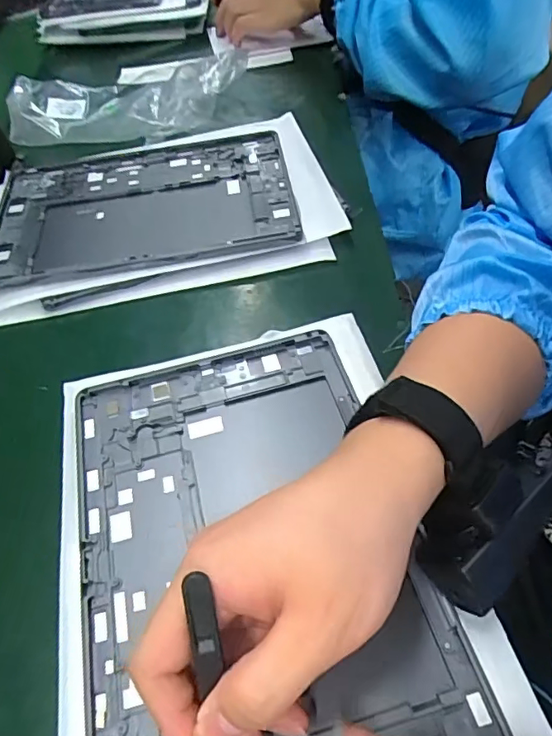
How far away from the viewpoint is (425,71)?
19.87 inches

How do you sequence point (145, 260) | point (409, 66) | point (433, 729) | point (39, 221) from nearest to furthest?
point (433, 729) < point (145, 260) < point (39, 221) < point (409, 66)

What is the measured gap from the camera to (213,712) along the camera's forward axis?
0.567ft

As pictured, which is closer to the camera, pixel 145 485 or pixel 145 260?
pixel 145 485

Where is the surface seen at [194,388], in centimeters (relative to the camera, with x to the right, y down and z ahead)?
(-5.2, 1.3, 33.7)

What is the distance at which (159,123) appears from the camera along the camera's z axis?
541 mm

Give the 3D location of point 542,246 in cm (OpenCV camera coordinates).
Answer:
(14.1, -6.4, 27.9)

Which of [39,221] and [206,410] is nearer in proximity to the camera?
[206,410]

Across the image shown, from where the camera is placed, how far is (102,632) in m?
0.25

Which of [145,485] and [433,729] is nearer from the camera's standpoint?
[433,729]

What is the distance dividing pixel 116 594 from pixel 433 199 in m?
0.68

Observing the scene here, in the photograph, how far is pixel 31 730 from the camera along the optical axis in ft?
0.75

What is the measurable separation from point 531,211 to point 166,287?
254mm

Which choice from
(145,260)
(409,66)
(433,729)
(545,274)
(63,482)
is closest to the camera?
(433,729)

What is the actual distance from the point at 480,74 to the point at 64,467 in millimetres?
486

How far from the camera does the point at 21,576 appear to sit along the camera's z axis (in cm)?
28.0

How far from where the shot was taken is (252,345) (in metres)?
0.35

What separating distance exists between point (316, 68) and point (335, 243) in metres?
0.38

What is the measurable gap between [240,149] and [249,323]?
0.22 metres

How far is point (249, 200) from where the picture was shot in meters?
0.46

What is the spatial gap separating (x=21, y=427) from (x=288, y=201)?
0.27 metres

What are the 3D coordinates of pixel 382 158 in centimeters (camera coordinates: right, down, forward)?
(14.4, -28.4, 71.8)

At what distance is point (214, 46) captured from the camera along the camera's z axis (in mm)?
743
